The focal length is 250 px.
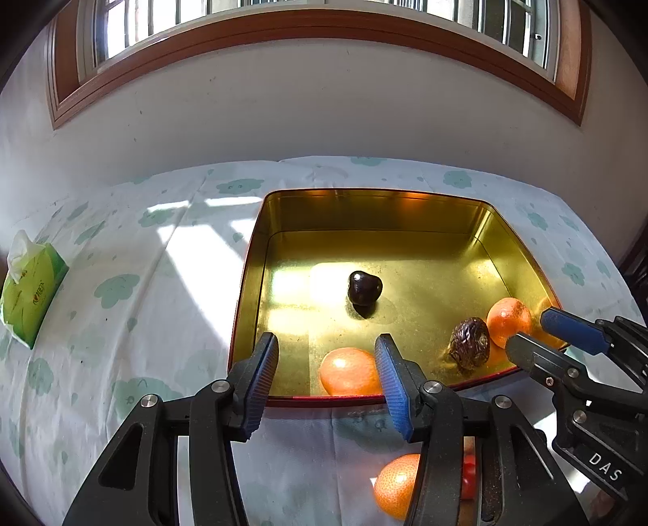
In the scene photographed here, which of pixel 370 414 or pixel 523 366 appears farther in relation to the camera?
pixel 370 414

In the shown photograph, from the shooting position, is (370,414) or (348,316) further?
(348,316)

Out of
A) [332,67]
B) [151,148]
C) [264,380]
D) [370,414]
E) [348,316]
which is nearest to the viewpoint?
[264,380]

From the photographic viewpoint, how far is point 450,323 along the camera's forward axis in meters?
0.181

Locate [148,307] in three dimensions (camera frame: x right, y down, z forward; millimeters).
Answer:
(-160, 31, 182)

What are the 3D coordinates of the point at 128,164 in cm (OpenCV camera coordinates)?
(-50.6, -28.1, 44.3)

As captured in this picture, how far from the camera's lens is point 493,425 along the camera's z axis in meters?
0.053

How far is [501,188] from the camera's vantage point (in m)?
0.355

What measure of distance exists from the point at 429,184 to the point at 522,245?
19.7cm

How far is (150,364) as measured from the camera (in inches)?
5.83

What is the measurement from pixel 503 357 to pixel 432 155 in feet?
1.595

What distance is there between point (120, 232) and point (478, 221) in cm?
45.8

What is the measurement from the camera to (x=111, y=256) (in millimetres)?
225

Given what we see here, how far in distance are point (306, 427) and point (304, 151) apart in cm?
50.2

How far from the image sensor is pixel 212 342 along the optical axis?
167 millimetres

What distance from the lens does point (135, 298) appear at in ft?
0.614

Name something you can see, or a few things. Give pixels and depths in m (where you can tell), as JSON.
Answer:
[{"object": "wrinkled brown fruit", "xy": [470, 343], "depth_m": 0.140}, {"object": "gold tin tray", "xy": [364, 211], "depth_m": 0.234}, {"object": "green tissue box", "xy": [28, 287]}, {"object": "dark cherry-like fruit", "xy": [364, 288], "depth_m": 0.180}]

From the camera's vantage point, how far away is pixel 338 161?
0.361m
